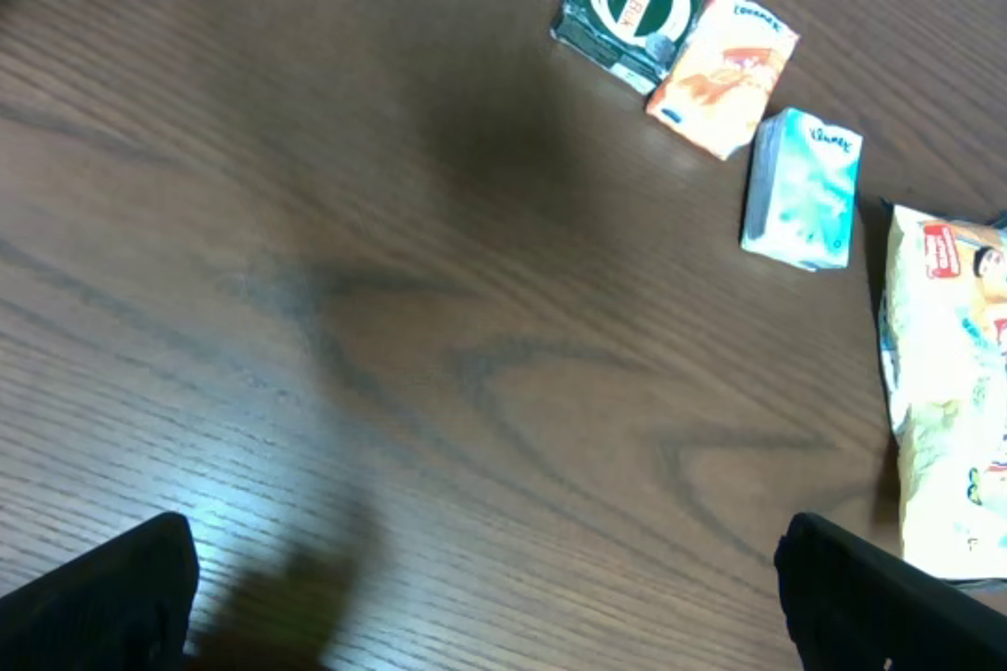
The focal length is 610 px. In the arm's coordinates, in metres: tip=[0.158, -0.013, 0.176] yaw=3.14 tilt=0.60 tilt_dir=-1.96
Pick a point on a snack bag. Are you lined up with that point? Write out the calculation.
Snack bag: at (981, 407)
Spot straight below the gripper: (376, 447)
Offset right in the picture ≈ 0.335 m
Offset up in the picture ≈ 0.019 m
Picture right, in the arm's axes = (cos(yaw), sin(yaw)) = (cos(3.14), sin(3.14)) = (-1.000, 0.002)
Picture up, in the arm's axes = (-sin(yaw), cos(yaw)) = (-0.002, -1.000)
Move = offset right × picture right + offset up × picture up = 0.335 × (-1.000, 0.002) + 0.019 × (-0.002, -1.000) = (-0.335, -0.018) m
Goal = tip + move = (0.158, -0.013) + (-0.335, -0.018) = (-0.177, -0.031) m
Length of the move = √((-0.335)² + (-0.018)²) = 0.335 m
Lined up (within 0.02 m)? 0.335 ≥ 0.02, so no
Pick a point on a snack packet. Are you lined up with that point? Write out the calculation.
Snack packet: at (711, 95)
Spot straight below the gripper: (376, 447)
Offset right in the picture ≈ 0.159 m
Offset up in the picture ≈ 0.173 m
Picture right, in the arm's axes = (cos(yaw), sin(yaw)) = (cos(3.14), sin(3.14)) = (-1.000, 0.002)
Picture up, in the arm's axes = (-sin(yaw), cos(yaw)) = (-0.002, -1.000)
Move = offset right × picture right + offset up × picture up = 0.159 × (-1.000, 0.002) + 0.173 × (-0.002, -1.000) = (-0.159, -0.173) m
Goal = tip + move = (0.158, -0.013) + (-0.159, -0.173) = (-0.001, -0.186) m
Length of the move = √((-0.159)² + (-0.173)²) = 0.235 m
Lined up (within 0.02 m)? 0.235 ≥ 0.02, so no
